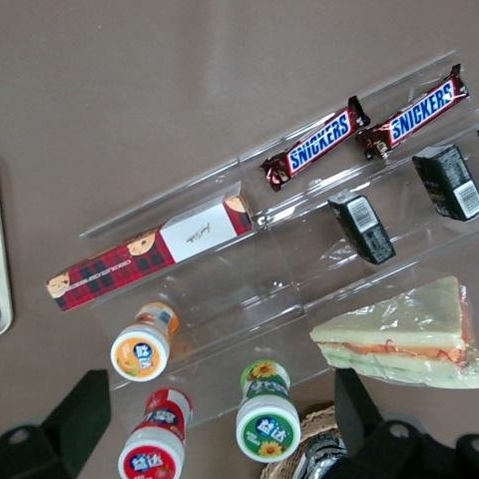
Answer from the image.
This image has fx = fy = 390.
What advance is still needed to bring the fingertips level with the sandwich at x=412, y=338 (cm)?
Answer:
14.5 cm
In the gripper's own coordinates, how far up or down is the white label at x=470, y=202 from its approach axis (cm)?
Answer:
up: 6.2 cm
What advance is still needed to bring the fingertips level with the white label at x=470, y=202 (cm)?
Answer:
22.4 cm
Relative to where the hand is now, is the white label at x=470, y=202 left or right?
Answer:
right
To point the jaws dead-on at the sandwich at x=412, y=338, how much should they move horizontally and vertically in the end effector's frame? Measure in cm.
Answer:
right: 13.8 cm, down: 4.4 cm
